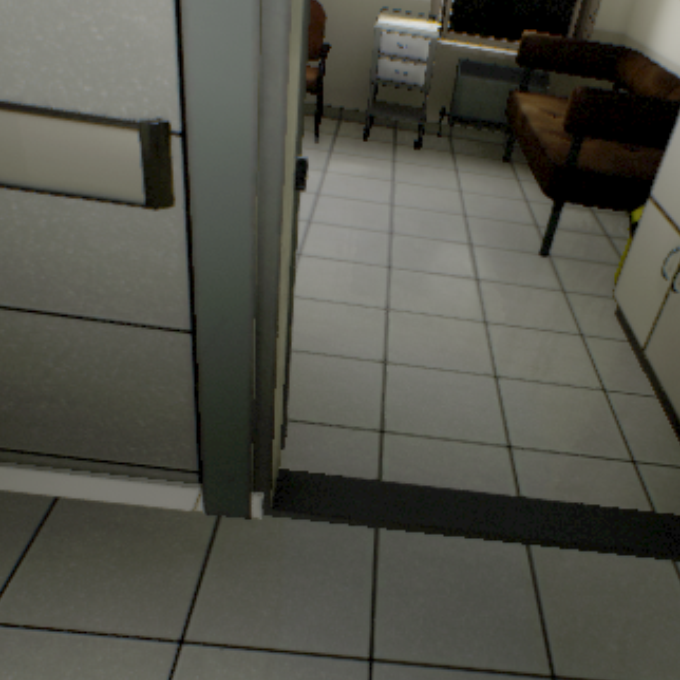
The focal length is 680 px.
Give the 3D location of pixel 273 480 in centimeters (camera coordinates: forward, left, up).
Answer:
(211, 20, -45)

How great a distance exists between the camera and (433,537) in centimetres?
210

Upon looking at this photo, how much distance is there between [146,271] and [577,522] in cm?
156

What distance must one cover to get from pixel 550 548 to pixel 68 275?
163cm

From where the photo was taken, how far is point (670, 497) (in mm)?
2376

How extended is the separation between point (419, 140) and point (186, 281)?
4.49m

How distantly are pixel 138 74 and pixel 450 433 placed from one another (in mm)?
1636

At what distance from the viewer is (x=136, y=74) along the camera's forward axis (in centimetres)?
153

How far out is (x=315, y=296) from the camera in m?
3.47

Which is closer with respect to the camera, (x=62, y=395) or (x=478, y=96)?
(x=62, y=395)

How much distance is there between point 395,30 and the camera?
5498 mm

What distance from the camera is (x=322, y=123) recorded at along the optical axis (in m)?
6.30

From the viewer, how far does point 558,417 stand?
2760 millimetres

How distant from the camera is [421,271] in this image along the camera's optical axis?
3866 mm

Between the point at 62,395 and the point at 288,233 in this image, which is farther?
the point at 62,395

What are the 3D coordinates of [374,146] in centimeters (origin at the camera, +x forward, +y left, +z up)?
(588, -31, 155)

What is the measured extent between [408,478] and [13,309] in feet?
4.32

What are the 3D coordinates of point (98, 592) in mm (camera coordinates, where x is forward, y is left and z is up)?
(1827, 660, -700)

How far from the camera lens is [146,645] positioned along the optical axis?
1.69 meters

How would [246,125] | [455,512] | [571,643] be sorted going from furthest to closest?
[455,512] > [571,643] > [246,125]

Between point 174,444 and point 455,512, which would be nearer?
point 174,444

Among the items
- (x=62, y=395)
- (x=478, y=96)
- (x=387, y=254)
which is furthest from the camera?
(x=478, y=96)

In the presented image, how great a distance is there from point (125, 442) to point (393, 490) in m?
0.87
